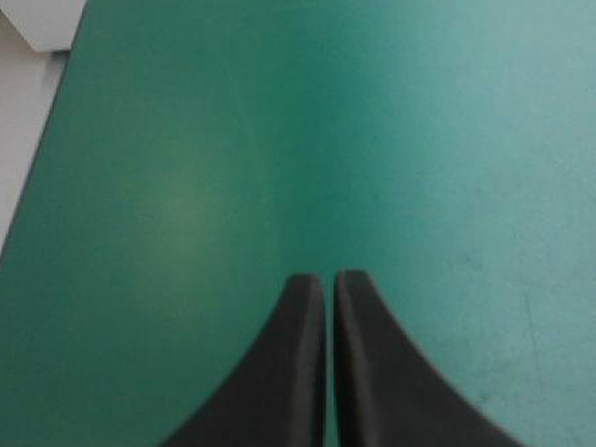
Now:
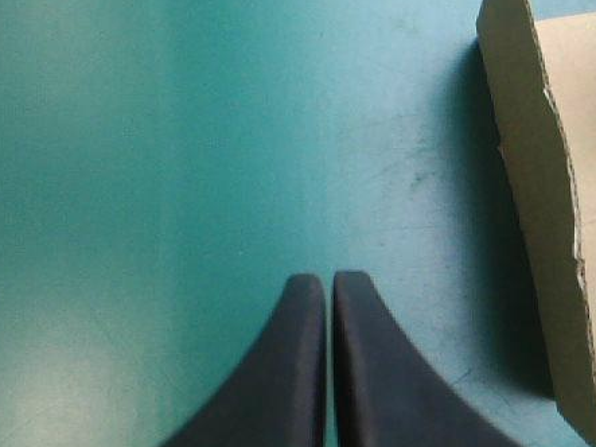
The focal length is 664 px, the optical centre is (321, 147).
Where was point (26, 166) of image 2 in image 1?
[165, 375]
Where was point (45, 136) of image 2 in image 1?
[182, 351]
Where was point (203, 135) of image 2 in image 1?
hidden
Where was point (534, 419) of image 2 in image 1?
out of view
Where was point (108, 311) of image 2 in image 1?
out of view
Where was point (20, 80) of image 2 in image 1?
[169, 304]
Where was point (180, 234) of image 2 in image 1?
hidden
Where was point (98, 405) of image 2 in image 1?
out of view
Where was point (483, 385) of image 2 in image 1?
out of view
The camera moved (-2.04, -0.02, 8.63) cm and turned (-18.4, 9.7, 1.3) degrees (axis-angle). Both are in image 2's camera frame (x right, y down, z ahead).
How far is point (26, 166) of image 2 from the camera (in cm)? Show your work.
Match in image 1: (165, 375)
Lens distortion: small
With the camera's turn undone = (165, 375) rotated by (18.4, -9.7, -1.3) degrees = (55, 164)
Disparity in x = 55 − 26 = 29 px
Pixels from centre = 55 − 321 = -266 px
Depth = (focal length × move right − pixels from centre × move ahead) / disparity = (664 × (-2.04) − (-266) × 8.63) / 29 = (-1354.56 − (-2295.58)) / 29 = 941.02 / 29 = 32.4 cm
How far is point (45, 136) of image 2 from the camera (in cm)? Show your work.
Match in image 1: (182, 351)
Lens distortion: small
With the camera's turn undone = (182, 351) rotated by (18.4, -9.7, -1.3) degrees = (70, 140)
Disparity in x = 70 − 45 = 25 px
Pixels from centre = 70 − 321 = -251 px
Depth = (focal length × move right − pixels from centre × move ahead) / disparity = (664 × (-2.04) − (-251) × 8.63) / 25 = (-1354.56 − (-2166.13)) / 25 = 811.57 / 25 = 32.5 cm
